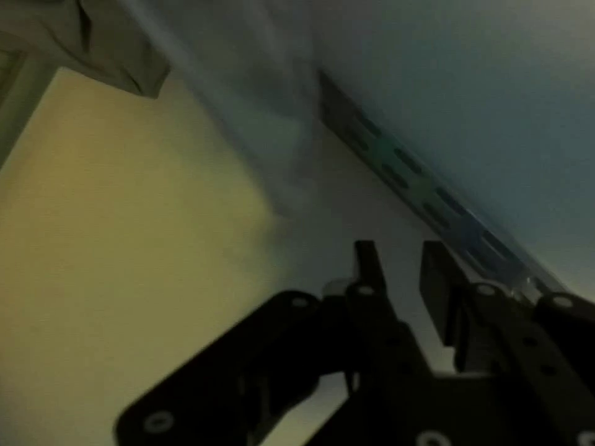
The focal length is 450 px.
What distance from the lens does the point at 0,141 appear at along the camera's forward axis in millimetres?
409

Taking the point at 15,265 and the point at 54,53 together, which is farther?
the point at 15,265

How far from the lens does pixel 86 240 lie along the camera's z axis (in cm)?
40.4

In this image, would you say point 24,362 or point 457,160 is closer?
point 457,160

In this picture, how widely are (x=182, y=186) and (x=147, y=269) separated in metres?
0.07

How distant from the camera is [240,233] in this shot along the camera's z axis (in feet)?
1.11

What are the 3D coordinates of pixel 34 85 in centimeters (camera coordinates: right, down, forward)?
(-22.0, -11.5, 39.2)

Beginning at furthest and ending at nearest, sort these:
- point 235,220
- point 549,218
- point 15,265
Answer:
point 15,265 > point 235,220 > point 549,218

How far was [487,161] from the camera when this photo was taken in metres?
0.26

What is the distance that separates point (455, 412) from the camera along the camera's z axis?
0.263 feet

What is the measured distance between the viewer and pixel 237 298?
13.46 inches

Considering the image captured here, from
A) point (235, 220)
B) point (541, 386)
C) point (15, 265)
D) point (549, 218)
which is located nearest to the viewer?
point (541, 386)

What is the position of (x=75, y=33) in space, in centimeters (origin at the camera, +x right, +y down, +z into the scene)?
(-13.5, -11.6, 28.5)

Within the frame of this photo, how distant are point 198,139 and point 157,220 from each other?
0.07 metres

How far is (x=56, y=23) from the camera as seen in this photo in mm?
275

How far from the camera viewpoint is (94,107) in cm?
39.5

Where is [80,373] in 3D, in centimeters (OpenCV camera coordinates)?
(-19.2, 13.3, 41.1)

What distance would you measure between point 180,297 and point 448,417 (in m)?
0.31

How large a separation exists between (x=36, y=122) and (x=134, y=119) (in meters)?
0.11

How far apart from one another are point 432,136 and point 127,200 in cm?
25.1

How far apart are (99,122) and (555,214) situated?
352mm

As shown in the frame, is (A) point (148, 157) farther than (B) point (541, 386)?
Yes

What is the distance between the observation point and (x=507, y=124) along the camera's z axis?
0.25m
